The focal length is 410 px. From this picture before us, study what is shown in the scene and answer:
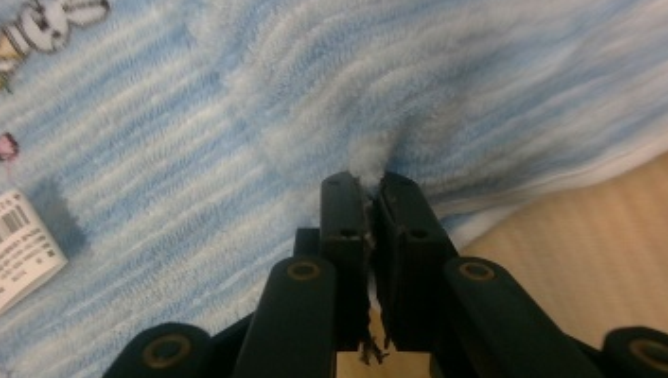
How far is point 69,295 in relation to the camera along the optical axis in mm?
142

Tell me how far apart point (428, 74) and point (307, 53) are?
3.0 cm

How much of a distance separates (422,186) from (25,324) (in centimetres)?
14.4

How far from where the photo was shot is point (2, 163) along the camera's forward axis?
141 mm

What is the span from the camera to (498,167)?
0.10 meters

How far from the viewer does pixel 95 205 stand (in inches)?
5.55

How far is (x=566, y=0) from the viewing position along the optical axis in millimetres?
100

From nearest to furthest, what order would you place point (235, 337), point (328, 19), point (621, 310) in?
point (235, 337)
point (328, 19)
point (621, 310)

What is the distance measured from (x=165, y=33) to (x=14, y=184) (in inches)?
3.02

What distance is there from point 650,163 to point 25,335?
0.719 feet

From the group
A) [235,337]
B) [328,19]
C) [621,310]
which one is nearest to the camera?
[235,337]

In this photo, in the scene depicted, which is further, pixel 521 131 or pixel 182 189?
pixel 182 189

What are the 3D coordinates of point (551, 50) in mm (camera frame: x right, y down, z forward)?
(53, -34, 101)

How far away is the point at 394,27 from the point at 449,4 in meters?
0.01

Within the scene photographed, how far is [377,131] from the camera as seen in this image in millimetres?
102

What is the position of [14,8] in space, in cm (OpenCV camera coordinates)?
(-11.2, -6.3, 14.0)

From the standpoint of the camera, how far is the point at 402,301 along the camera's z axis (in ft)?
0.25

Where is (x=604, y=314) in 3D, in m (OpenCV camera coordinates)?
(0.086, 0.040, 0.132)

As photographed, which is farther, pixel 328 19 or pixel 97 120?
pixel 97 120

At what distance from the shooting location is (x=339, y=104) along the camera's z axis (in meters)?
0.10

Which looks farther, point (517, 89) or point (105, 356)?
point (105, 356)

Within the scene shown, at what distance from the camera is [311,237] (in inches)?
3.43

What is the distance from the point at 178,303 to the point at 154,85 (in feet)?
0.25
